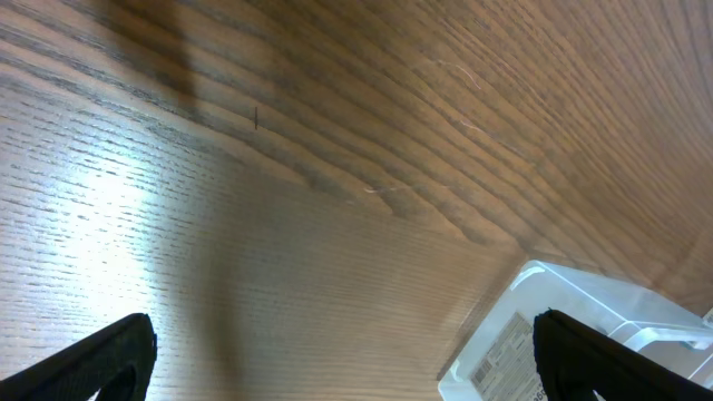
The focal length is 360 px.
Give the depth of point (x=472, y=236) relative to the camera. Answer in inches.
From the lens, point (x=472, y=236) is about 10.7 in away.

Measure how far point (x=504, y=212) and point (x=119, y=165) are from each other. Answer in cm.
As the crow flies, point (x=504, y=212) to point (x=119, y=165) is 24.6 cm.

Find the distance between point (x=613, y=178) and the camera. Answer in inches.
In this image, the depth of point (x=613, y=178) is roughly 12.4 in.

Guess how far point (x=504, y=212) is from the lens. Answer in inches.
The range from the camera to point (x=504, y=212) is 10.8 in.

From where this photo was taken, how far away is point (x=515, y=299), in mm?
Point (x=515, y=299) is at a depth of 317 mm.

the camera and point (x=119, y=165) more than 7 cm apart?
yes

